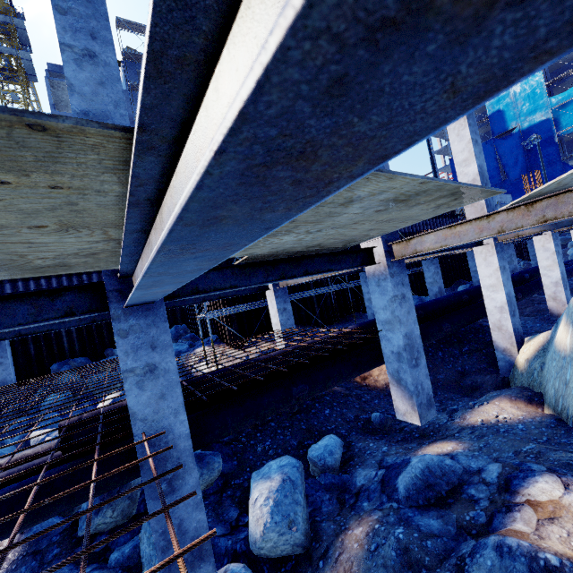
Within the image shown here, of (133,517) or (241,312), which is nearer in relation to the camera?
(133,517)

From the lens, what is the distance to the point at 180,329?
17.1 meters

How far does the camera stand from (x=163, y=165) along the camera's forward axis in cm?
107

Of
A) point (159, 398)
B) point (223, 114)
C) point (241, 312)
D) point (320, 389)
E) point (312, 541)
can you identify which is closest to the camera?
point (223, 114)

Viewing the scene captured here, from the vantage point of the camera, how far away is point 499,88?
1.20 feet

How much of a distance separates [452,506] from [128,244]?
5.35 m

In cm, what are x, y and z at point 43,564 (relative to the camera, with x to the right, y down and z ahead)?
(-412, 472, 486)

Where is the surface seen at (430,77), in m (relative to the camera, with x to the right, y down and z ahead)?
(0.16, -0.23, 0.32)

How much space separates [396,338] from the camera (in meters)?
6.12

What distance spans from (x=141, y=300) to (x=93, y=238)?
1041 mm

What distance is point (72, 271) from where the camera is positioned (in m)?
2.65

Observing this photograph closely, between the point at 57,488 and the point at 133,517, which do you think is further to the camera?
the point at 133,517

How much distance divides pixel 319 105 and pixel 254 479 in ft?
19.2

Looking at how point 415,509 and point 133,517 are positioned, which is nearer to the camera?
point 415,509

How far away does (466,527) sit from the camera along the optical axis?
12.1 feet

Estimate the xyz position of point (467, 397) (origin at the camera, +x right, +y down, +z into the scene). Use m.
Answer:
(5.72, 3.51, 9.03)

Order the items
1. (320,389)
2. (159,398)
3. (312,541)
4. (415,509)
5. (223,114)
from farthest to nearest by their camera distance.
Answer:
(320,389) > (312,541) > (415,509) > (159,398) > (223,114)

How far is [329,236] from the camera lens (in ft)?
12.0

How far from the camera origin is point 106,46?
371cm

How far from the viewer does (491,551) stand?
3023 millimetres

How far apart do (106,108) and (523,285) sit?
18.6 metres

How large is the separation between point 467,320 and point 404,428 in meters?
5.97

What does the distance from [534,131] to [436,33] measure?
66789mm
